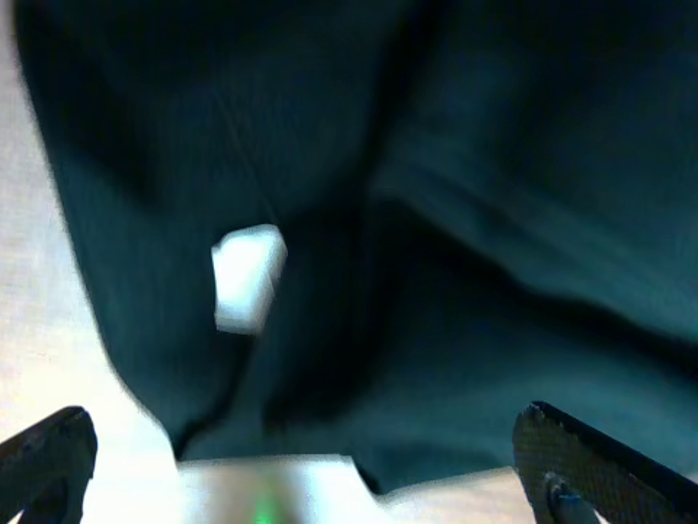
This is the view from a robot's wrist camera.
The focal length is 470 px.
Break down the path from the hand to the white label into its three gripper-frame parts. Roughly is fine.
Left by 16mm, then up by 5mm, then forward by 57mm.
